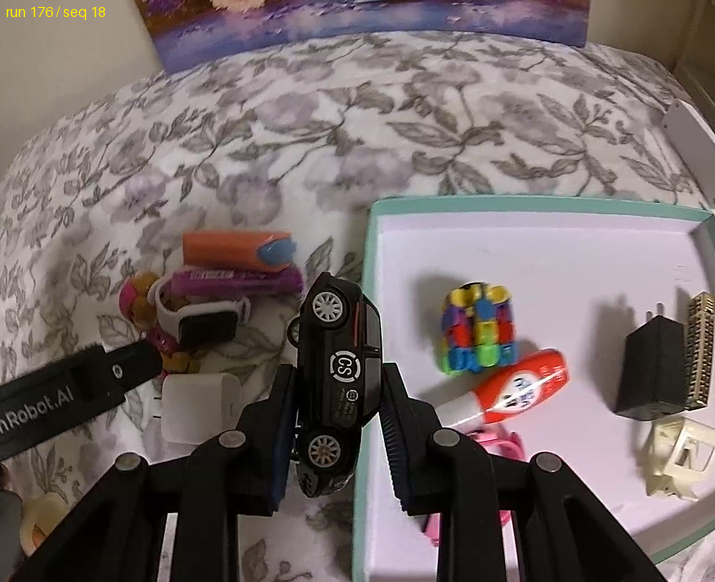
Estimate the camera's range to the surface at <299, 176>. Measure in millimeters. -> 248
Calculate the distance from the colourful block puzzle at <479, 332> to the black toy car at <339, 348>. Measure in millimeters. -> 76
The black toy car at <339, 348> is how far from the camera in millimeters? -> 106
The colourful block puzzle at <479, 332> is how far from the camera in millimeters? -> 151
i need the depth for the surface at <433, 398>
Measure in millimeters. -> 176
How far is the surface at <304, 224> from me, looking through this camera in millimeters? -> 232
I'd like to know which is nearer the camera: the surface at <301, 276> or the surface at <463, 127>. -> surface at <301, 276>
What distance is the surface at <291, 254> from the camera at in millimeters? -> 216
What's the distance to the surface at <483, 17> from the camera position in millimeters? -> 295
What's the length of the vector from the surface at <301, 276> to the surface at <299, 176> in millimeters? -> 89
